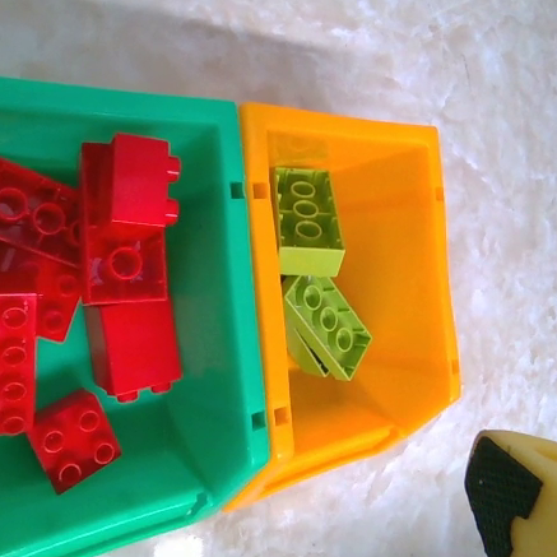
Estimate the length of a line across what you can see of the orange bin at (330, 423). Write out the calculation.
Physical size ≈ 17.7 cm
Edge pixels: (343, 463), (354, 119)
Apparent size = √((354 - 343)² + (463 - 119)²) = 344 px
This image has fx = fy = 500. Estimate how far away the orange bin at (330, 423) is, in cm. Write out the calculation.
Depth = focal length · physical size / apparent size = 500 · 17.7 / 344 = 25.7 cm
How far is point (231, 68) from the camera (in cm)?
28.7
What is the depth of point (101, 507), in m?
0.204
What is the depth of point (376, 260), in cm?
28.4
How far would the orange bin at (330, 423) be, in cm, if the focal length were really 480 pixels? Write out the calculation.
Depth = focal length · physical size / apparent size = 480 · 17.7 / 344 = 24.7 cm
